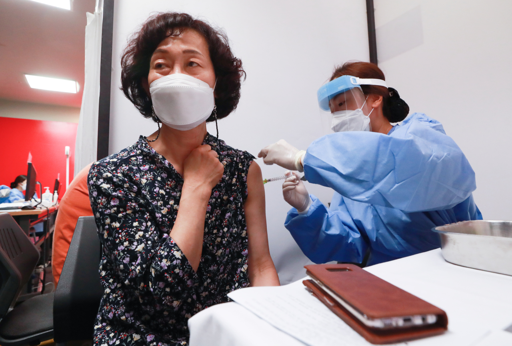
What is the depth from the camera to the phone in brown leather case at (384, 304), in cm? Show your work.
Edge pixels: (304, 265), (439, 334)
True size parallel to the image plane ≈ 18.9 cm
Size in the image = √((439 - 304)² + (334 - 265)²) = 152 px
Focal length ≈ 260 px
Distance = focal length · true size / size in the image = 260 · 18.9 / 152 = 32.3 cm
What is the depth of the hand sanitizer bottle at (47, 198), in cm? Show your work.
Edge pixels: (47, 186), (46, 207)
True size parallel to the image plane ≈ 31.3 cm
Size in the image = √((47 - 46)² + (207 - 186)²) = 21 px
Distance = focal length · true size / size in the image = 260 · 31.3 / 21 = 387.5 cm
